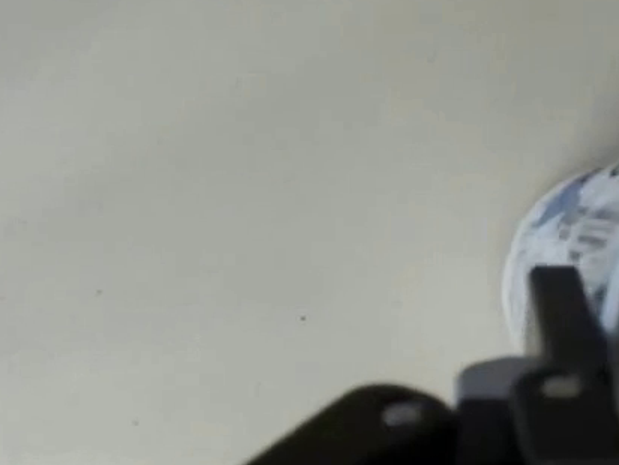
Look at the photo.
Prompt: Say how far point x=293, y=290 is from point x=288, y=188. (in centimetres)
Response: 2.5 centimeters

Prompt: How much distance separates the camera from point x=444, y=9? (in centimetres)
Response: 26.9 centimeters

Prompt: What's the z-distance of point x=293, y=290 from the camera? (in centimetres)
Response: 27.4 centimeters

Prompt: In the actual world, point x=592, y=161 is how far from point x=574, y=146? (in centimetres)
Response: 0.6 centimeters

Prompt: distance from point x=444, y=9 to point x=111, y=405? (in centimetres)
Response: 12.7 centimeters

